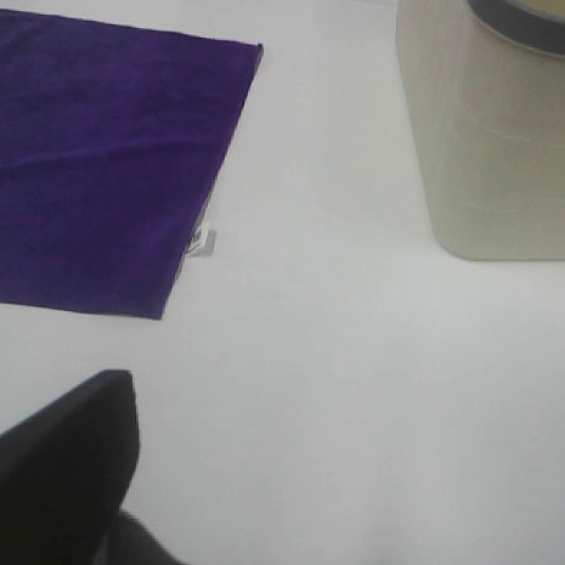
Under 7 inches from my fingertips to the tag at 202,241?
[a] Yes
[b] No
b

